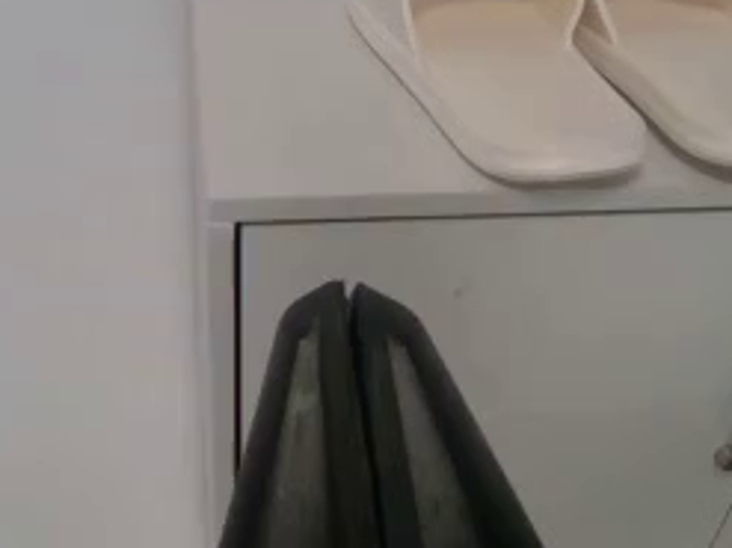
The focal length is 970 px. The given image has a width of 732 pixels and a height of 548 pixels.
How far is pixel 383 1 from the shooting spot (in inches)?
13.84

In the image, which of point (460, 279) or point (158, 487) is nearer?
point (460, 279)

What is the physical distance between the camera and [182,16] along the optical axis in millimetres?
503

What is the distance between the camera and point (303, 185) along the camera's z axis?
29.0 cm

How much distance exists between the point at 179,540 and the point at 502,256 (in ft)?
1.617

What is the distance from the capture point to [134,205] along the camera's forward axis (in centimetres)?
55.6

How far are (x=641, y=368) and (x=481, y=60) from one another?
0.415 feet

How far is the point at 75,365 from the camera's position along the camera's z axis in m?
0.610

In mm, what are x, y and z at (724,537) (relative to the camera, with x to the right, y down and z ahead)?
(157, 117, 435)

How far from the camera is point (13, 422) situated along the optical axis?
2.060 feet

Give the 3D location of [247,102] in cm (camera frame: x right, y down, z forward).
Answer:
(-4.0, -5.6, 32.0)

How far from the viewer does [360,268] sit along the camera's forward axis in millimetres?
307

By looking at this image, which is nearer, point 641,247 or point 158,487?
point 641,247

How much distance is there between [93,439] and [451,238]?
0.420m

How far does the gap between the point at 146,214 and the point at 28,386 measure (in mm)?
152

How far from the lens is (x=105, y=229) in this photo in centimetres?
56.1

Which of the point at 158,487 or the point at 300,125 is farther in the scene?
the point at 158,487

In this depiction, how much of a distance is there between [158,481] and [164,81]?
0.304 m

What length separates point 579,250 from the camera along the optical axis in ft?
1.062

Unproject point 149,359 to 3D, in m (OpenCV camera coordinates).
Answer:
(-0.142, 0.056, 0.616)

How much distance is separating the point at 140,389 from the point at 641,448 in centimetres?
35.3
